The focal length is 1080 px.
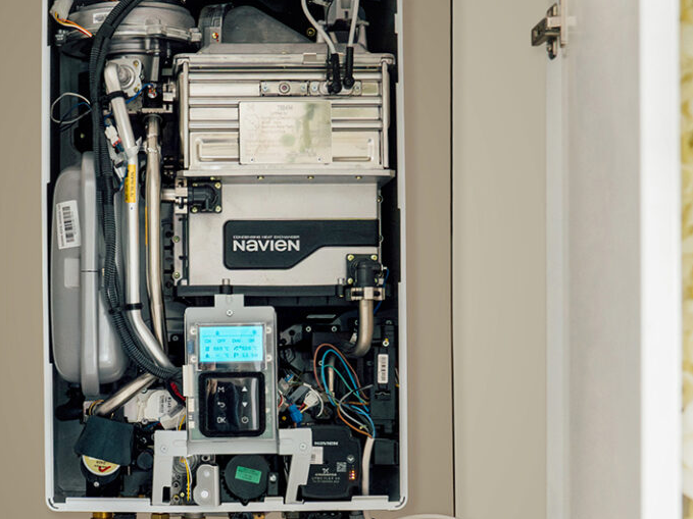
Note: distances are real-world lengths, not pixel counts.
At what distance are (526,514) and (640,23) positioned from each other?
1.04 m

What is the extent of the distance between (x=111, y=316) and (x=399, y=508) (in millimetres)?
511

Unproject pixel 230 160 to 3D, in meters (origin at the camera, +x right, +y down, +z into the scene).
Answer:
(-0.14, -0.12, 1.29)

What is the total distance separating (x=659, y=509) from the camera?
728 millimetres

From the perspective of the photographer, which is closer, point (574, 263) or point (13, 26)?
point (574, 263)

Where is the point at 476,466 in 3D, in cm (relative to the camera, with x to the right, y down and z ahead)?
(19, 31, 166)

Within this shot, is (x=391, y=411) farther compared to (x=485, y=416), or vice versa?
(x=485, y=416)

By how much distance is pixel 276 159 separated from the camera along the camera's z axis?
1.30m

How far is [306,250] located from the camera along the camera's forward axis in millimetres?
1330

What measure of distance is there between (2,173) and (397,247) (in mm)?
641

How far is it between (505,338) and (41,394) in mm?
717

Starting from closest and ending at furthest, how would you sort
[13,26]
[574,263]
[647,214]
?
[647,214] → [574,263] → [13,26]

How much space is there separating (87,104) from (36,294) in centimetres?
39

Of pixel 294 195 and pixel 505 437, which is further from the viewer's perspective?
pixel 505 437

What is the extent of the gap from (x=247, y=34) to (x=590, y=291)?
0.69 meters

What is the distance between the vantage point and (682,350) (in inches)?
29.9

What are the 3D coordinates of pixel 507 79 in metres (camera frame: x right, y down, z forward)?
(0.23, -0.27, 1.71)

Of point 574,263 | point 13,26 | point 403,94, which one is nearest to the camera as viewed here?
point 574,263

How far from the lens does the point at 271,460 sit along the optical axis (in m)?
1.35

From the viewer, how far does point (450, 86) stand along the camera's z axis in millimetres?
1715

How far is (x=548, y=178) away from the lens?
3.19 ft

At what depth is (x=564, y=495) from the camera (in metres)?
0.92

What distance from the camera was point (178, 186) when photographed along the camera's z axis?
1.31 m
